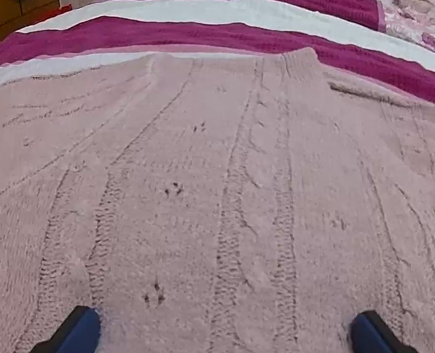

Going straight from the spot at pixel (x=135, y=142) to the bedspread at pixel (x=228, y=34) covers 26.2 centimetres.
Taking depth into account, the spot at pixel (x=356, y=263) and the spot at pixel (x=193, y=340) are 6.8 centimetres apart.
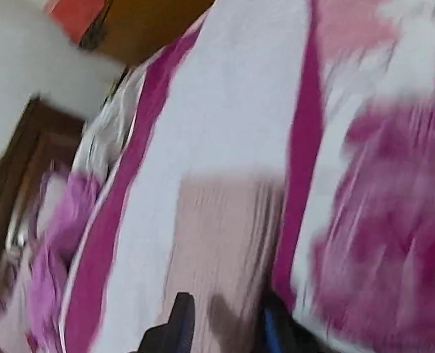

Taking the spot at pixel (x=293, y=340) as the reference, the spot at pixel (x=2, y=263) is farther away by 130.9 centimetres.
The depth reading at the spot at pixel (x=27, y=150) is 156.5 centimetres.
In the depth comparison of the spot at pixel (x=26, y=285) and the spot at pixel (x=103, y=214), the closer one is the spot at pixel (x=103, y=214).
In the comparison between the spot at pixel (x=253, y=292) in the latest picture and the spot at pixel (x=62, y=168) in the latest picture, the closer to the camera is the spot at pixel (x=253, y=292) in the latest picture.
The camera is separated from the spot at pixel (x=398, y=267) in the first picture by 10.4 centimetres.
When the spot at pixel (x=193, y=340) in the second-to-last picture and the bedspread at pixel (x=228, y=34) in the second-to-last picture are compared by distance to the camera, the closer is the spot at pixel (x=193, y=340) in the second-to-last picture.
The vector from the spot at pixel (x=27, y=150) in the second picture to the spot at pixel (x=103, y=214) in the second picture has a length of 157.2 centimetres.
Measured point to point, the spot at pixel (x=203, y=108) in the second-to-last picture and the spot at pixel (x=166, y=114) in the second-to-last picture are 2.4 centimetres apart.
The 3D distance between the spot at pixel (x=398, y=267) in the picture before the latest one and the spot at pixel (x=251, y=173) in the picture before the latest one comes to 8.0 centimetres.
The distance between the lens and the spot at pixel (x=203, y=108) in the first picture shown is 19.1 centimetres.
